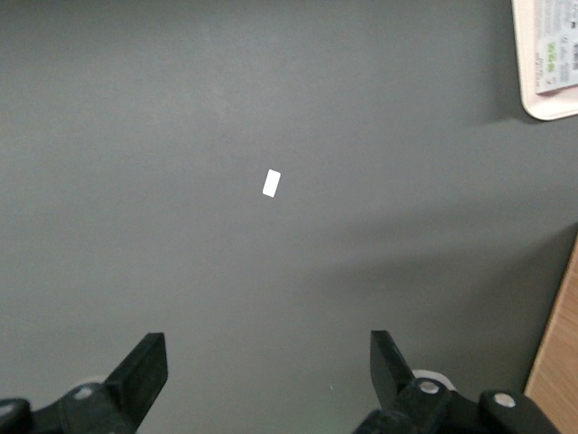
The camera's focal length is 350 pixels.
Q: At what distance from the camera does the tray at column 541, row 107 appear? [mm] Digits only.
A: 469
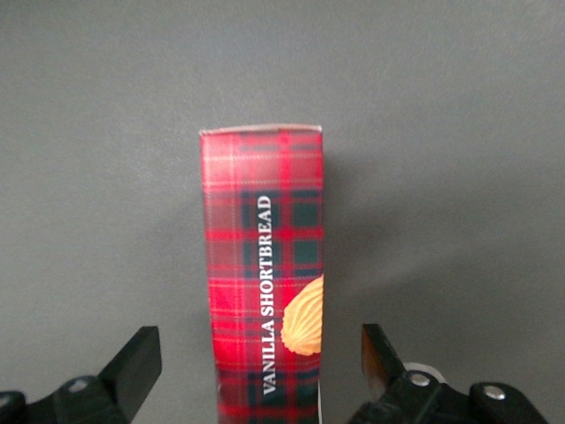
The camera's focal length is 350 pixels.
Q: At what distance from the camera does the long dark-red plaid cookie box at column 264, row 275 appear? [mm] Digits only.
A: 112
